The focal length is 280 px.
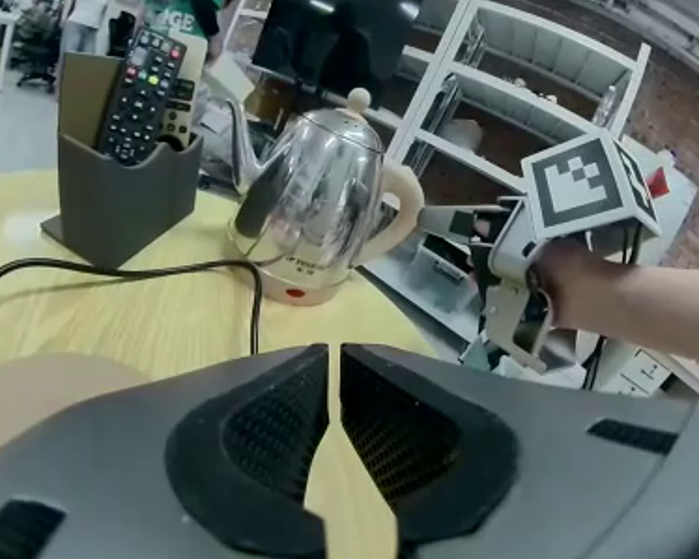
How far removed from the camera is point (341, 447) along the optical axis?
20.3cm

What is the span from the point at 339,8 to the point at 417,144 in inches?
43.76

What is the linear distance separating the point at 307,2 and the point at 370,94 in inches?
34.80

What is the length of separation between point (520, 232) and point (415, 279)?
4.876ft

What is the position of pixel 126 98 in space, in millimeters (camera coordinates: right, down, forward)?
(-187, -140, 160)

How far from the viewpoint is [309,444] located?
106mm

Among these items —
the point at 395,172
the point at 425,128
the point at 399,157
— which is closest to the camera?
the point at 395,172

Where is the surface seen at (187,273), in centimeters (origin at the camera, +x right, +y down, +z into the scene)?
(-15.5, 0.0, 25.2)

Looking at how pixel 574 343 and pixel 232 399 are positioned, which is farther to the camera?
pixel 574 343

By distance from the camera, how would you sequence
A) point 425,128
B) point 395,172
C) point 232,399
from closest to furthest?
1. point 232,399
2. point 395,172
3. point 425,128

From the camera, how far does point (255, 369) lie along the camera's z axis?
3.58 inches

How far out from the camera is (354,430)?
0.374 ft

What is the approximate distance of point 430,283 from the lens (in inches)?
62.91

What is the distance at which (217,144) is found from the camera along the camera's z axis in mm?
2164

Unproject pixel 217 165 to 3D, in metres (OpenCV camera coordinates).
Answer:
(-1.176, -0.969, 2.188)

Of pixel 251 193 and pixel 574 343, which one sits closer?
pixel 574 343

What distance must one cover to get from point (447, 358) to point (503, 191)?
1.203m

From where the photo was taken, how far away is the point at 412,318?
1.808 meters

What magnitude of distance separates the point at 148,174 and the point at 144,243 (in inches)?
2.87

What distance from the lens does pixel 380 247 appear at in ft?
1.211

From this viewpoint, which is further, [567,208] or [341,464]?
[341,464]

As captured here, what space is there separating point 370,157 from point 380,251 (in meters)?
0.136

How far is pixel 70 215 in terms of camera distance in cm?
16.6
